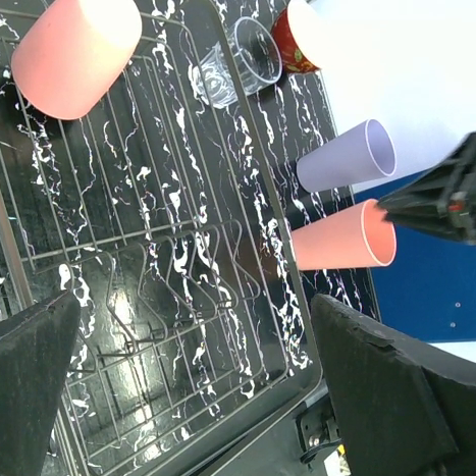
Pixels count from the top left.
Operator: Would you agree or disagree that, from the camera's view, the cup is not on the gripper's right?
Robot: agree
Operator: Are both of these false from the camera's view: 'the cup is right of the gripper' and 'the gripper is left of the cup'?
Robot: yes
